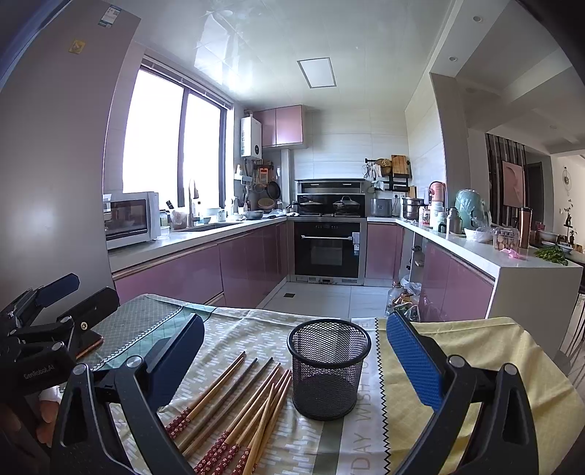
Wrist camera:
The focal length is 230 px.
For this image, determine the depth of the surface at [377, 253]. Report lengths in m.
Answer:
approximately 2.36 meters
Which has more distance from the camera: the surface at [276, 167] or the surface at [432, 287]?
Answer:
the surface at [276, 167]
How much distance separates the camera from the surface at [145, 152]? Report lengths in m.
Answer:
approximately 1.31 meters
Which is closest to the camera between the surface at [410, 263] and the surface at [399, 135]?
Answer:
the surface at [410, 263]
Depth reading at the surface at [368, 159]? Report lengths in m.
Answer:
approximately 2.65 meters
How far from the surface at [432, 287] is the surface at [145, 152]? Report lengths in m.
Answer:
approximately 2.15 meters
